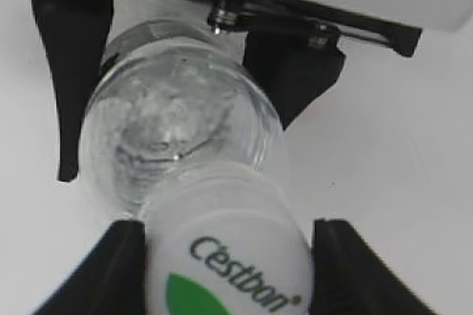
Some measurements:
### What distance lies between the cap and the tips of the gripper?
0.2 inches

